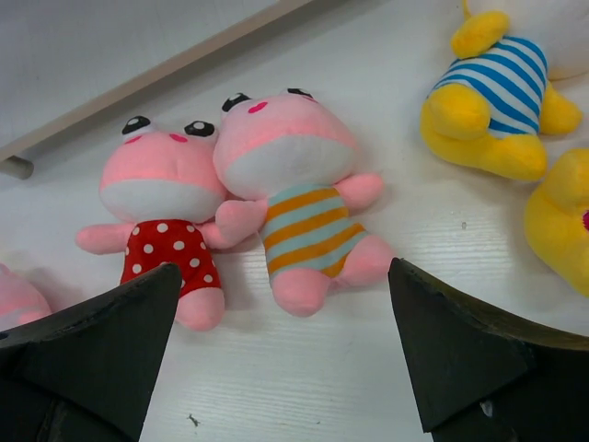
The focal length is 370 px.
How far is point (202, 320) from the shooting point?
0.901ft

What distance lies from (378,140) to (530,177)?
12.8cm

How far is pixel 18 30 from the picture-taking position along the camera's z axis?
388 millimetres

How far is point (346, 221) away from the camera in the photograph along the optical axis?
0.891 feet

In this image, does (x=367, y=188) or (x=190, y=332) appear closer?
(x=367, y=188)

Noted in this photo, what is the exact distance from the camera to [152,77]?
0.34m

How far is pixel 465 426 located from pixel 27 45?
1.640 feet

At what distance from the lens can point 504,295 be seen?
27.9 centimetres

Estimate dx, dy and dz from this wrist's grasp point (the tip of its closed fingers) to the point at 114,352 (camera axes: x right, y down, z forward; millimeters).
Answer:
(-43, 15, -53)

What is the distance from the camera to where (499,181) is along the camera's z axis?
29.6cm

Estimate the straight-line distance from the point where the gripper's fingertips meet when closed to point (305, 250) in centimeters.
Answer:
11.0

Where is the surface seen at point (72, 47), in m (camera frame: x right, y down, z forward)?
(-0.227, -0.179, 0.365)

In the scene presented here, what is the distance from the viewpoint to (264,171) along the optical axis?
266 millimetres

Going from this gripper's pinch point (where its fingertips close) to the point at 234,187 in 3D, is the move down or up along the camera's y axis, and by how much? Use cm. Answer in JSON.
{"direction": "up", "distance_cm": 4.7}

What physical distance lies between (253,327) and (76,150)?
297 millimetres

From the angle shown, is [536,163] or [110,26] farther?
[110,26]

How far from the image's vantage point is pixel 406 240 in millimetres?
307

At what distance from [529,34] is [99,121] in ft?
1.40

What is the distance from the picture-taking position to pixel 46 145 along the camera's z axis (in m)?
0.43

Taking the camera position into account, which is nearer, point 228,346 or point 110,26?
point 228,346

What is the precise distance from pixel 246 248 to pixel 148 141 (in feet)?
0.41

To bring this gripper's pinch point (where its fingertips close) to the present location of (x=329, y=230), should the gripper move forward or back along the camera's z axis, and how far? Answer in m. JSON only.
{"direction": "forward", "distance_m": 0.115}

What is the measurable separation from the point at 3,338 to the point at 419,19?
38.8 centimetres

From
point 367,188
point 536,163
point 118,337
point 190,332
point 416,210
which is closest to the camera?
point 118,337

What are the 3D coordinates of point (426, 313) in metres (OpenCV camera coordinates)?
(0.039, 0.027, 0.109)

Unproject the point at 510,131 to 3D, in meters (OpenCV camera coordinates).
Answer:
(0.145, -0.063, 0.245)

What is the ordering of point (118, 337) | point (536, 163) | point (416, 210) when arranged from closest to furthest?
1. point (118, 337)
2. point (536, 163)
3. point (416, 210)
